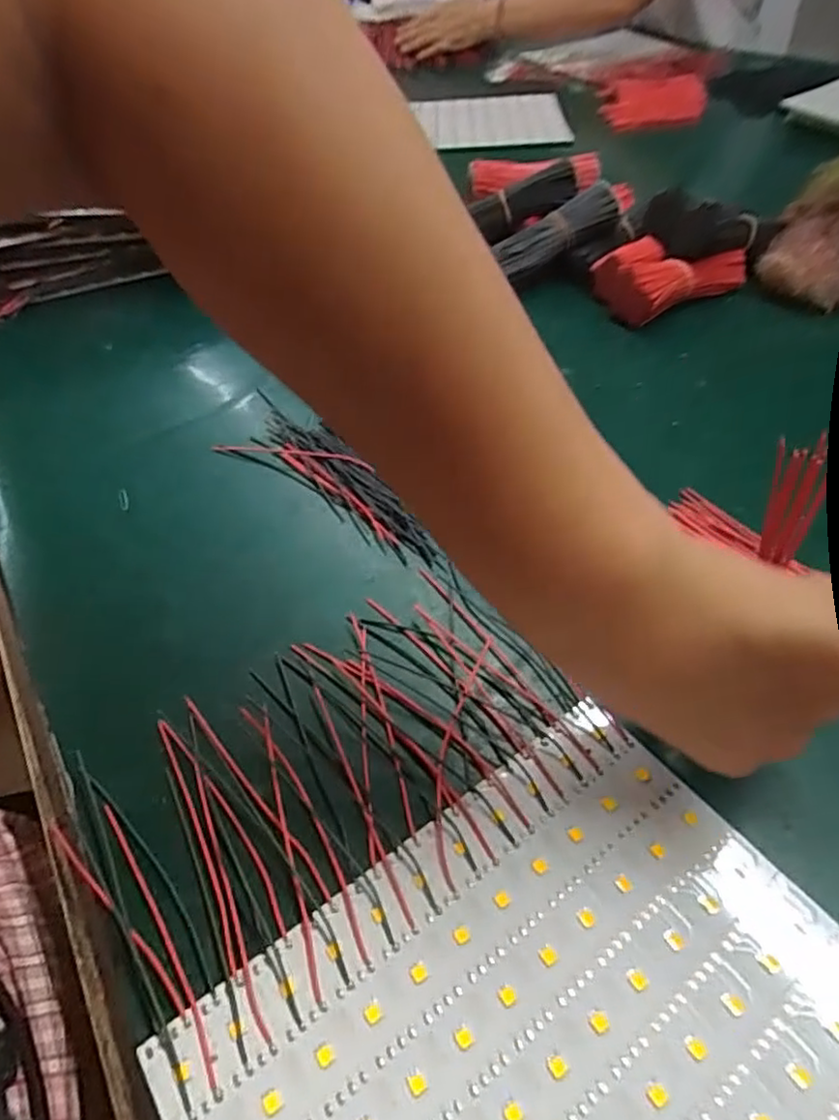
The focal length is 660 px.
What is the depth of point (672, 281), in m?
0.519
